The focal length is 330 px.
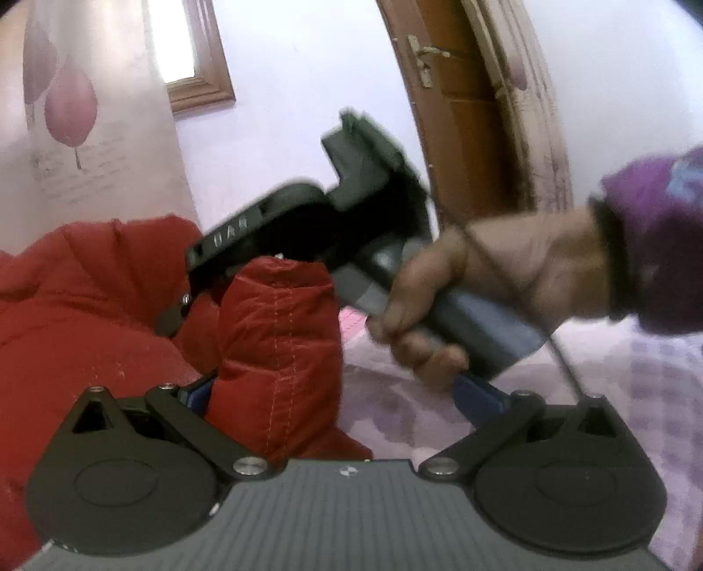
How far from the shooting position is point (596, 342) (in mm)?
215

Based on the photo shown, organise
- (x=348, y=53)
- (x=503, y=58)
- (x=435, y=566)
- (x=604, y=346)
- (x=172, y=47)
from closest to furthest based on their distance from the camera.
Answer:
(x=435, y=566) < (x=604, y=346) < (x=172, y=47) < (x=348, y=53) < (x=503, y=58)

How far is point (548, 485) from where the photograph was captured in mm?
46

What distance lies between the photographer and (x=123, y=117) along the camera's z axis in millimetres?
368

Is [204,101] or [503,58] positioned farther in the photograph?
[503,58]

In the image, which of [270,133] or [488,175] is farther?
[488,175]

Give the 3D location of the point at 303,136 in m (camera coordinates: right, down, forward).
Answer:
(-0.087, -0.330, 0.643)

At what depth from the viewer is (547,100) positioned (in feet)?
3.53

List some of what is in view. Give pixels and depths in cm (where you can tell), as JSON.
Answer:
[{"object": "bed", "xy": [566, 397]}, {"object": "red quilted jacket", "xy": [88, 286]}, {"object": "framed window", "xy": [193, 57]}, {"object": "wooden door", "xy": [453, 110], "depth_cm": 94.1}]

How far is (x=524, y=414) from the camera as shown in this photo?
7.7 centimetres

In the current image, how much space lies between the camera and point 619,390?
164 mm

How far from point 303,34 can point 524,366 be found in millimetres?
783

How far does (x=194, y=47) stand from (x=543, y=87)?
54.70 inches

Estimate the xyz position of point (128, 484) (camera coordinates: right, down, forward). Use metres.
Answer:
(-0.042, 0.037, 0.045)

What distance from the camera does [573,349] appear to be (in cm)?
22.1

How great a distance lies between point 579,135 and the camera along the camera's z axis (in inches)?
44.01

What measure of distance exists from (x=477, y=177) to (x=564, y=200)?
580mm

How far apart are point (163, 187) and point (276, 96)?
0.31 meters
